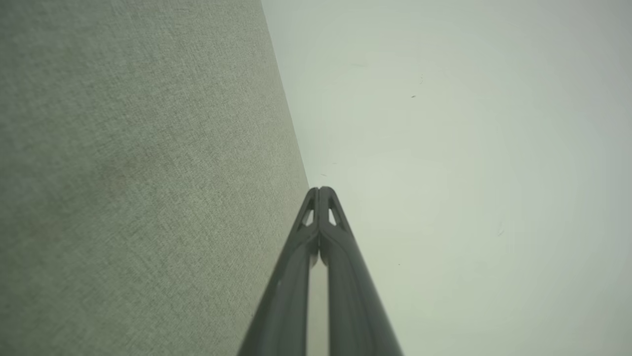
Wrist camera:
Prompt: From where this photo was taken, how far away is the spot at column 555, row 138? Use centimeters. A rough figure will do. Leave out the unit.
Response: 42

